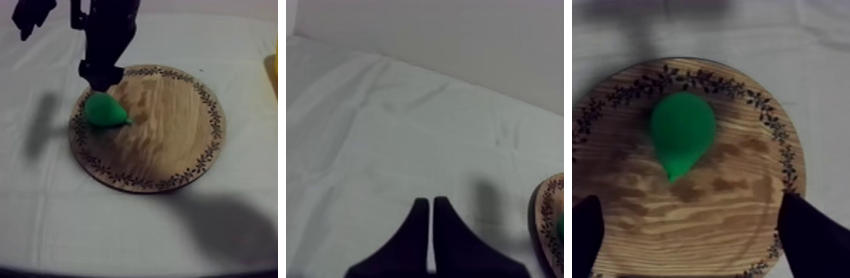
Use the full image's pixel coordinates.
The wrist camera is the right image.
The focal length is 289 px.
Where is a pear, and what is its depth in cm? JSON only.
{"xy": [682, 133], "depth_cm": 25.1}
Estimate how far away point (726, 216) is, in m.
0.329
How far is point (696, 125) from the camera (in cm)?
25.2
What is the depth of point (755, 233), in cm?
33.9
